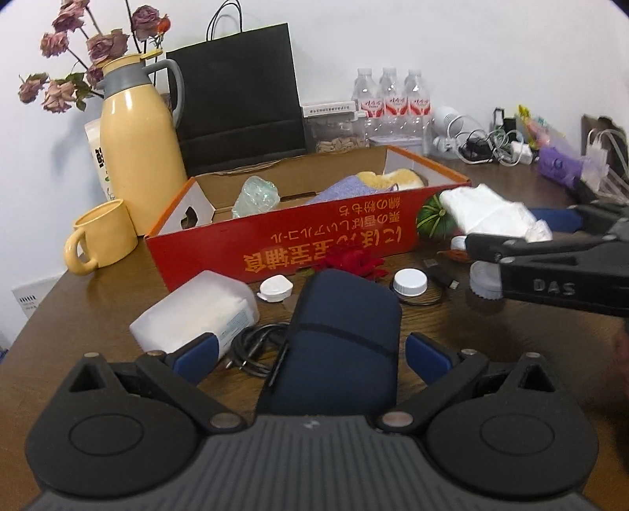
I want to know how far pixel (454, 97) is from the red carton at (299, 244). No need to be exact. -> Close to 0.68 m.
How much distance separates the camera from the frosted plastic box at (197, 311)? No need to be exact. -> 0.19 m.
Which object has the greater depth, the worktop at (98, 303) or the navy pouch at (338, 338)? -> The worktop is further.
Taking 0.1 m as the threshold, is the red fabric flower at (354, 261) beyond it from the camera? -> Yes.
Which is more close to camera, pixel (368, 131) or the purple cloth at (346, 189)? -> The purple cloth at (346, 189) is in front.
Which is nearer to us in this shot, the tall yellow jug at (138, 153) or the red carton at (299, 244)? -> The red carton, I think.
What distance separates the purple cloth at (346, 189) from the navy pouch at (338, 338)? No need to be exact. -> They're about 0.22 m apart.
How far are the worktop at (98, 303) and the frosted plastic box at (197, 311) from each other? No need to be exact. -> They're about 0.21 m apart.
